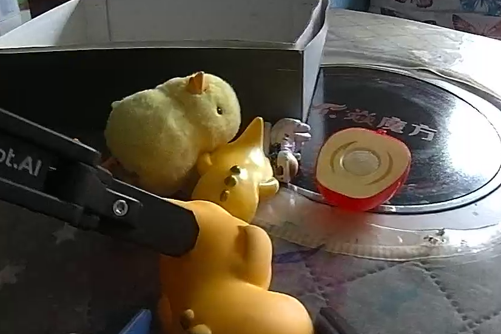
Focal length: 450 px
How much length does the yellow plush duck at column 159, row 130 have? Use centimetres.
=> I'd guess 7.1 cm.
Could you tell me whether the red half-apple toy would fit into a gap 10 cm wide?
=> yes
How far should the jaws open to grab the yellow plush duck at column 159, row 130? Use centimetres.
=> Just about 4.6 cm.
